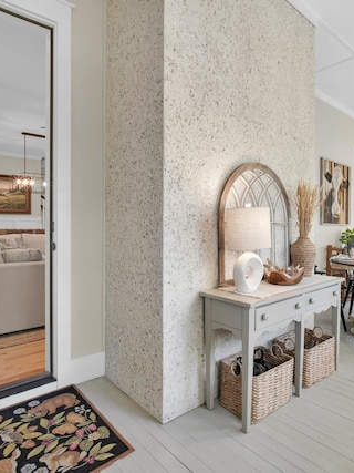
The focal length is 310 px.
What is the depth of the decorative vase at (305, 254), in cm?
252.1
